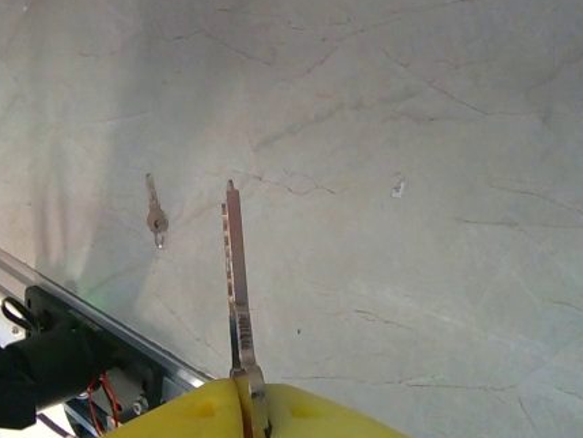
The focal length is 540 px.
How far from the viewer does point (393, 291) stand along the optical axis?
0.928 ft

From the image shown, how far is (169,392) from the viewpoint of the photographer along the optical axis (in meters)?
0.410

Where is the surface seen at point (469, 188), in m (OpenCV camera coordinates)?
(0.081, -0.014, 0.253)

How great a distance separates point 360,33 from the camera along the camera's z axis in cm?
27.2

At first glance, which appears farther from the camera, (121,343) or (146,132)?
(121,343)

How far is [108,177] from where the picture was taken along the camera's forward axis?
1.359ft

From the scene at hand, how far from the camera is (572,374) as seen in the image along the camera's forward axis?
0.786 ft

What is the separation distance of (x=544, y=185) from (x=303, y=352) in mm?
164

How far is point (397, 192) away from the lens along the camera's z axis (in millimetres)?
274

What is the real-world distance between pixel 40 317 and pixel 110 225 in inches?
6.06

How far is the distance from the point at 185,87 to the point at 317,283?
0.155 m

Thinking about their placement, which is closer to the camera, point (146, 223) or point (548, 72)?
point (548, 72)

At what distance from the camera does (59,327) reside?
17.87 inches

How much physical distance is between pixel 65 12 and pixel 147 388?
12.17 inches

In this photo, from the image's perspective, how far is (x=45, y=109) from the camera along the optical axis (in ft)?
1.492

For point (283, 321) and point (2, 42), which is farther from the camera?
point (2, 42)

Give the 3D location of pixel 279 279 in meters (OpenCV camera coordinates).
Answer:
(-0.008, 0.037, 0.326)
